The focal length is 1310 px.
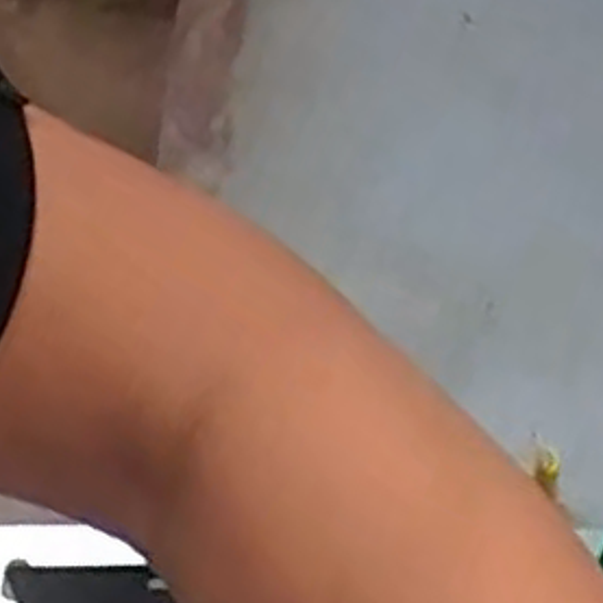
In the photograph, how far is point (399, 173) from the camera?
0.761m

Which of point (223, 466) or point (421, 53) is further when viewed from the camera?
point (421, 53)

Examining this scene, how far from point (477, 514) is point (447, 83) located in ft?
1.783

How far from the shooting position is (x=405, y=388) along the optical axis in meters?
0.280

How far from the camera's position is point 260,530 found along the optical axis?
26.9cm

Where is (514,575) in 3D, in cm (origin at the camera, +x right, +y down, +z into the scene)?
(4.3, 5.5, 26.3)

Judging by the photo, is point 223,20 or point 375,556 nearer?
point 375,556

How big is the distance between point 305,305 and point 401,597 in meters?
0.067

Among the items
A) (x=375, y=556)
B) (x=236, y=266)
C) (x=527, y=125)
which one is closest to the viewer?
(x=375, y=556)

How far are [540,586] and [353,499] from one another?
41 millimetres

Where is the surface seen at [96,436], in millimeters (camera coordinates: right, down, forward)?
(-42, 28, 272)

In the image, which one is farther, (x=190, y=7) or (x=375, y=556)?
(x=190, y=7)

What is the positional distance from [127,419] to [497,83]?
1.784ft

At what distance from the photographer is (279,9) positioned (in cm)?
80.3

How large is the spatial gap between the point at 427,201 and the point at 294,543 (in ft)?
1.640

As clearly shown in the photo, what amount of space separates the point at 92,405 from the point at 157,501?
26 millimetres

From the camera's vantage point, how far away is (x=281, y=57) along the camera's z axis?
0.797 meters

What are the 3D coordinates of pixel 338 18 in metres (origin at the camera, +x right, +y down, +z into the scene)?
(0.023, -0.174, 0.808)

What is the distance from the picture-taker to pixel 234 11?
0.774 m

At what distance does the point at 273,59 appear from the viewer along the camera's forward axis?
0.796m

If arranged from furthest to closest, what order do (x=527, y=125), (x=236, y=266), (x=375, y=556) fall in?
(x=527, y=125) > (x=236, y=266) > (x=375, y=556)

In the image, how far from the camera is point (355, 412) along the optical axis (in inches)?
10.80

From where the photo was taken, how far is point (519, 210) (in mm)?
743
